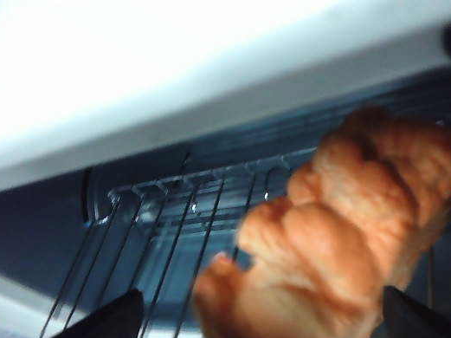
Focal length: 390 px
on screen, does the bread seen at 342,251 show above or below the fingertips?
The bread seen at 342,251 appears above the fingertips in the photo.
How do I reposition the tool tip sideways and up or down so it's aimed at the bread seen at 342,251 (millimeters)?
Aiming the tool tip at the bread seen at 342,251 without moving forward requires 22mm right and 19mm up.
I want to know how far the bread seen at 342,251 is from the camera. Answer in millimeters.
The bread seen at 342,251 is at a depth of 113mm.
